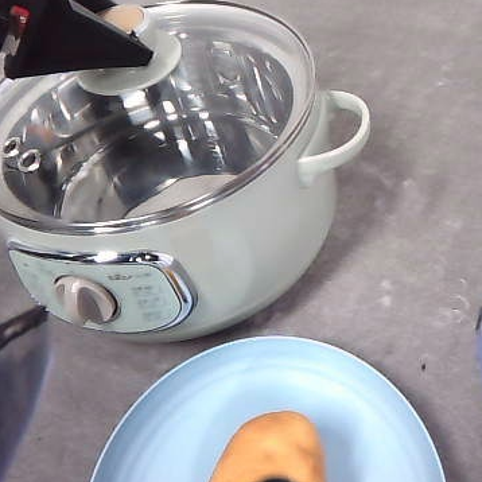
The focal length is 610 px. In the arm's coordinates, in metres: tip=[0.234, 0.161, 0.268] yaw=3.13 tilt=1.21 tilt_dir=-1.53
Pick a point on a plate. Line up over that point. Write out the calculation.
Plate: at (391, 451)
Where the gripper would land: below the image
Offset right in the image ~ 0.043 m
Offset up in the image ~ 0.085 m
Image right, in the arm's axes = (cos(yaw), sin(yaw)) = (cos(3.13), sin(3.13)) = (-1.000, 0.012)
Image up, in the arm's axes = (-sin(yaw), cos(yaw)) = (-0.012, -1.000)
Move = offset right * image right + offset up * image up = 0.043 * (-1.000, 0.012) + 0.085 * (-0.012, -1.000) = (-0.044, -0.084) m
Target = tip + move = (0.234, 0.161) + (-0.044, -0.084) = (0.190, 0.077) m
Distance to move = sqrt((-0.044)**2 + (-0.084)**2) = 0.095 m
Lined up before moving (within 0.02 m)? 0.095 >= 0.02, so no
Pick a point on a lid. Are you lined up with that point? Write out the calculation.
Lid: at (217, 101)
Where the gripper would land: below the image
Offset right in the image ~ -0.062 m
Offset up in the image ~ 0.347 m
Image right, in the arm's axes = (cos(yaw), sin(yaw)) = (cos(3.13), sin(3.13)) = (-1.000, 0.012)
Image up, in the arm's axes = (-sin(yaw), cos(yaw)) = (-0.012, -1.000)
Move = offset right * image right + offset up * image up = -0.062 * (-1.000, 0.012) + 0.347 * (-0.012, -1.000) = (0.058, -0.348) m
Target = tip + move = (0.234, 0.161) + (0.058, -0.348) = (0.292, -0.187) m
Distance to move = sqrt(0.058**2 + (-0.348)**2) = 0.353 m
Lined up (within 0.02 m)? 0.353 >= 0.02, so no
